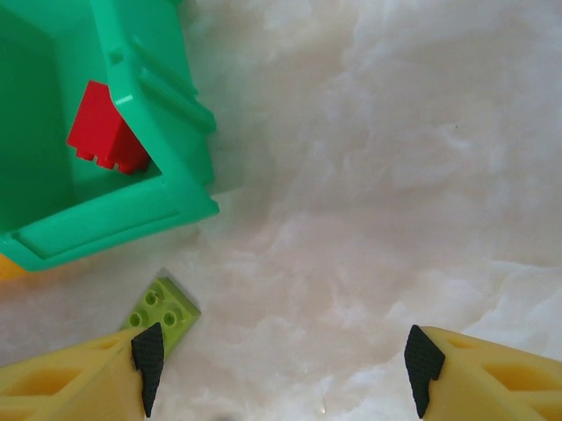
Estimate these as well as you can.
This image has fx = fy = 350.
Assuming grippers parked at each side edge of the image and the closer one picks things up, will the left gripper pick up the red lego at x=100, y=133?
yes

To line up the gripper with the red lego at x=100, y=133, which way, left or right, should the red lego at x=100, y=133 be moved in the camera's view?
right

